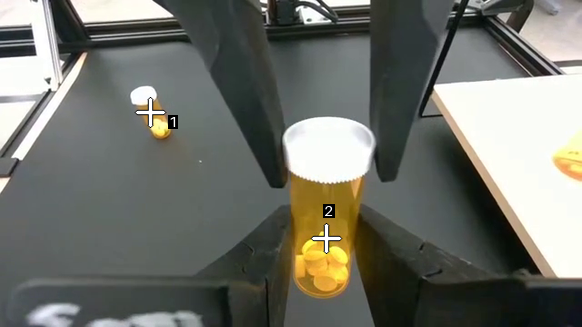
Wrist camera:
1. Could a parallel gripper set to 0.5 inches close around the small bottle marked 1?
Nope.
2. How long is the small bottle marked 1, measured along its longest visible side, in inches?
Roughly 2.5 inches.
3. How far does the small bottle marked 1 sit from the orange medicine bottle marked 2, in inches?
Roughly 12.2 inches.
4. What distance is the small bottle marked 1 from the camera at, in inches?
Roughly 13.3 inches.
